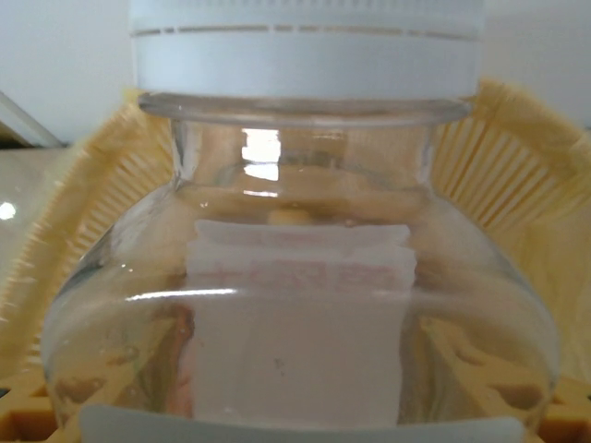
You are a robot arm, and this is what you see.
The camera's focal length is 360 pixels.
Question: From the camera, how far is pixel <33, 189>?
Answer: 58.0 centimetres.

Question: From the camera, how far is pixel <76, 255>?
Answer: 18.8 centimetres.

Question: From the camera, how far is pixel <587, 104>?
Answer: 45.1 centimetres.

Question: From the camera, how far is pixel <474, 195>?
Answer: 20.9 centimetres.

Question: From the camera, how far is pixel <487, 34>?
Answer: 37.9 centimetres.

